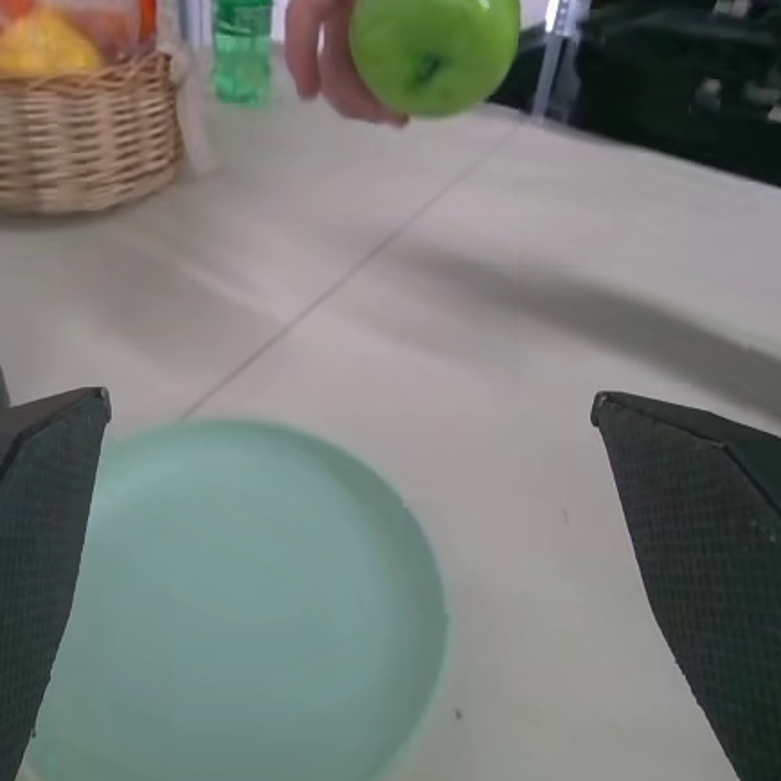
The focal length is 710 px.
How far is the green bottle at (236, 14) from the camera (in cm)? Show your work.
Actual span: about 5.7 cm
Endpoints: (213, 14), (270, 14)
Apparent span = 270 - 213 = 57 px
Depth = focal length * actual span / apparent span = 710 * 5.7 / 57 = 71.0 cm
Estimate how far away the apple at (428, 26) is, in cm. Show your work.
Actual span: about 7.4 cm
Endpoints: (351, 26), (519, 26)
Apparent span = 519 - 351 = 168 px
Depth = focal length * actual span / apparent span = 710 * 7.4 / 168 = 31.3 cm
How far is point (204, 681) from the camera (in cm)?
27.9
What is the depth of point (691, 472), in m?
0.08
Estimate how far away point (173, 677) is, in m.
0.28
